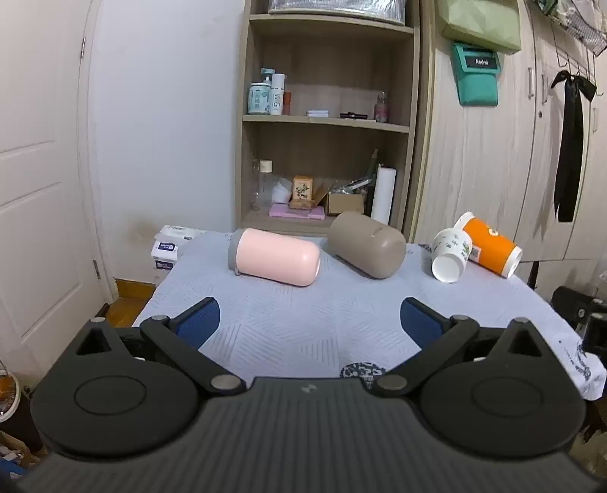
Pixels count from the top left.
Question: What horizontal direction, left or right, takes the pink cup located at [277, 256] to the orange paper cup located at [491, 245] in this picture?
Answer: Right

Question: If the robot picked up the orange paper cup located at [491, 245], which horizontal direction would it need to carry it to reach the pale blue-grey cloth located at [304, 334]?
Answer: Left

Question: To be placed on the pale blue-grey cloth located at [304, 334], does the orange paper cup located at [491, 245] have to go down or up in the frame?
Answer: Down

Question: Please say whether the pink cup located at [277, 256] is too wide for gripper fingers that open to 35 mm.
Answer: Yes

